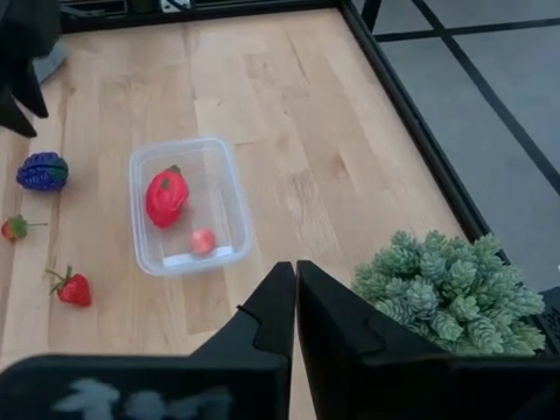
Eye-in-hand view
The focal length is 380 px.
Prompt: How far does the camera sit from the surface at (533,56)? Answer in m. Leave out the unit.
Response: 2.15

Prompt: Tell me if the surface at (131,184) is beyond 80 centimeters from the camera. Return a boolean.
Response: false

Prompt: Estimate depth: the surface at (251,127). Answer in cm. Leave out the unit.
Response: 55

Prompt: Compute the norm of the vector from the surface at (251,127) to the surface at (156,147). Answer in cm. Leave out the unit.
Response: 15

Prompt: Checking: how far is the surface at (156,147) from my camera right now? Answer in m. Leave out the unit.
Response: 0.46

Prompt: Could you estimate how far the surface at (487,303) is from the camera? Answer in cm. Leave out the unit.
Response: 30

